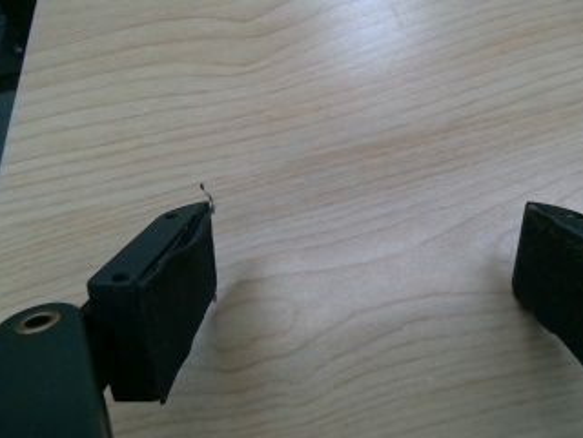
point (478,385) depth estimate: 8.9 centimetres
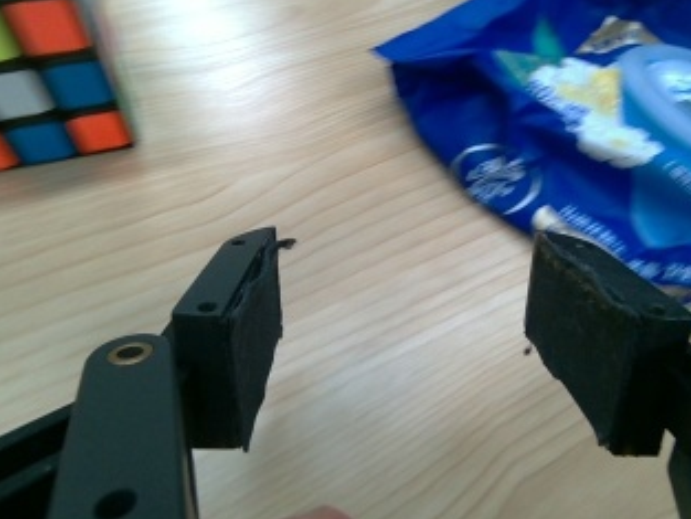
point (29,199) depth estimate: 15.7 centimetres
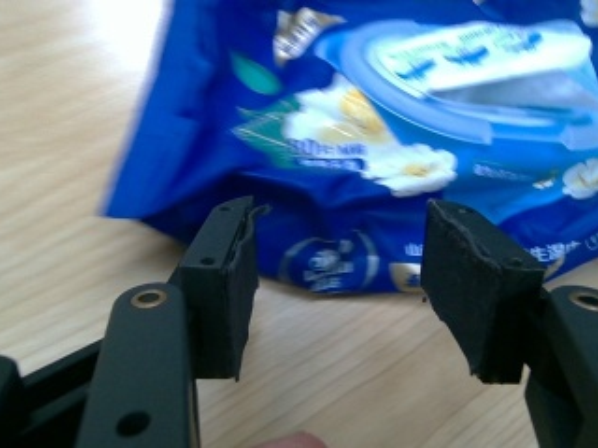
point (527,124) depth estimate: 14.3 centimetres
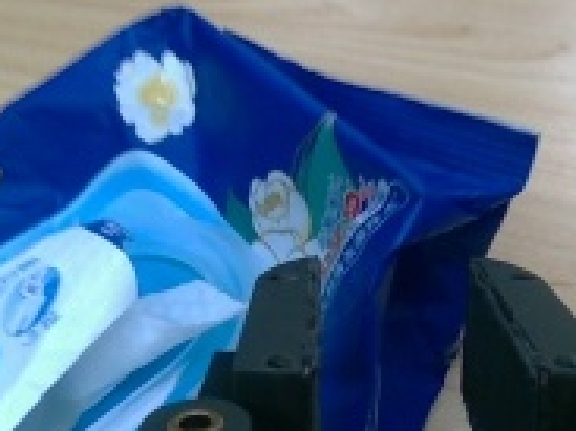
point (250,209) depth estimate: 17.2 centimetres
